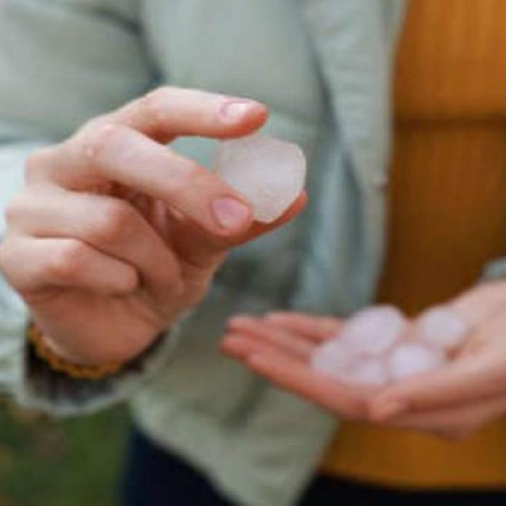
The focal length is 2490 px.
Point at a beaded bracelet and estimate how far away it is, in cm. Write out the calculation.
Position in the image: (64, 362)
Edges: (27, 336), (114, 373)
Size in the image = √((114 − 27)² + (373 − 336)²) = 95 px
Physical size ≈ 4.8 cm
Distance = focal length × physical size / size in the image = 2490 × 4.8 / 95 = 125.8 cm
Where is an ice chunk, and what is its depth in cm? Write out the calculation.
Position in the image: (262, 173)
Edges: (220, 143), (297, 197)
Size in the image = √((297 − 220)² + (197 − 143)²) = 94 px
Physical size ≈ 4.0 cm
Distance = focal length × physical size / size in the image = 2490 × 4.0 / 94 = 106.0 cm
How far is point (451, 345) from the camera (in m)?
1.284
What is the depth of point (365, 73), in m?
1.253
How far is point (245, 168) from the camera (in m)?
1.056
